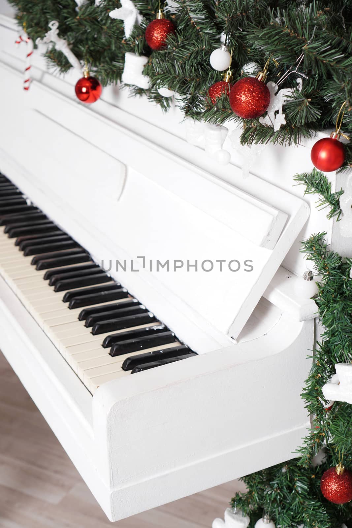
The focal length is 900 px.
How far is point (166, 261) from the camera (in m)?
1.123
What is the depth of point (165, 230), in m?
1.130
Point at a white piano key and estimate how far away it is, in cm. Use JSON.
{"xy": [105, 379], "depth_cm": 101.9}
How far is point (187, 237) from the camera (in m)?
1.090
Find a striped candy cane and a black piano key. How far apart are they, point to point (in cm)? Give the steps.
Striped candy cane: at (27, 58), depth ≈ 150.0 cm
Black piano key: at (154, 356), depth ≈ 104.5 cm
Gap across the image ≈ 50.0 cm
Depth gap = 150.0 − 104.5 = 45.5 cm
Total distance = √(gap across the image² + depth gap²) = √(50.0² + 45.5²) = 67.6 cm
